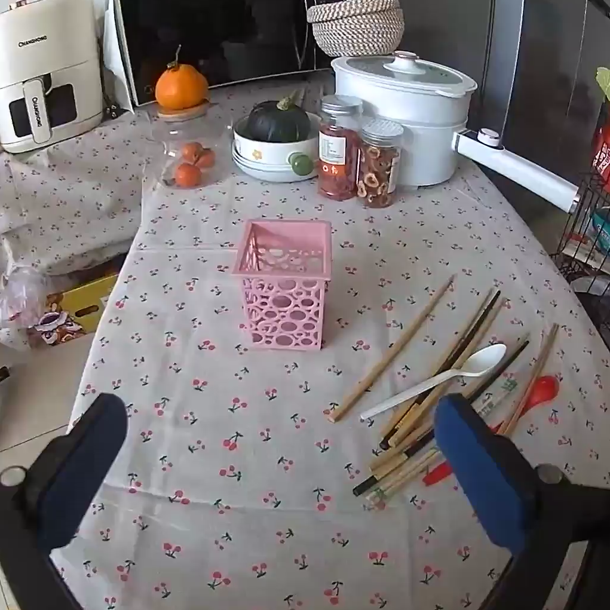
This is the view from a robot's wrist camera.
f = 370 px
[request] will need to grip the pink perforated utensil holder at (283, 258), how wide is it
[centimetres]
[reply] Close to 6.7 cm.
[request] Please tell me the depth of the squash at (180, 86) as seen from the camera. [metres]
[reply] Roughly 0.460 m from the viewpoint.
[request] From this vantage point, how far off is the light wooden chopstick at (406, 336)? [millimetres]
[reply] The depth is 348 mm.
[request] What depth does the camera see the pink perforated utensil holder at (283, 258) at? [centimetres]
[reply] Maybe 35.2 cm.
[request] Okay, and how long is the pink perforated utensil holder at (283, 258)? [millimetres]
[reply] My estimate is 119 mm.
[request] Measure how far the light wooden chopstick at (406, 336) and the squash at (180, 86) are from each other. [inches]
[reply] Roughly 17.7 in.
